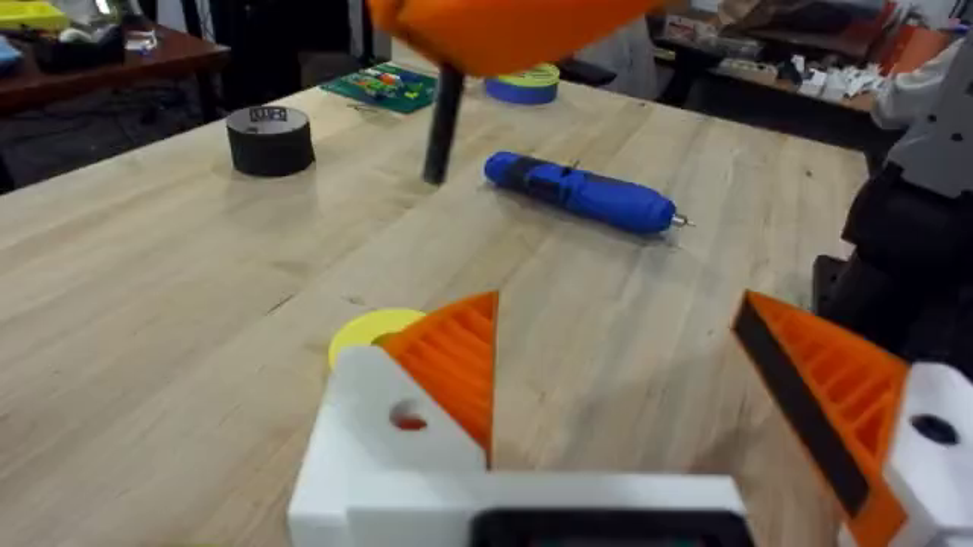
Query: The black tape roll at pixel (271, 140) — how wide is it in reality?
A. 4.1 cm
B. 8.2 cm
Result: B
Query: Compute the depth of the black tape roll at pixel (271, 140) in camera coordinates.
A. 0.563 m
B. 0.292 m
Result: A
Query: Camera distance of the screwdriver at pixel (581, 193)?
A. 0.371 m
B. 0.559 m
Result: B
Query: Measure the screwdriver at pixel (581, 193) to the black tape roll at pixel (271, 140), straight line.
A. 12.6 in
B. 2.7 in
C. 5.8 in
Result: A
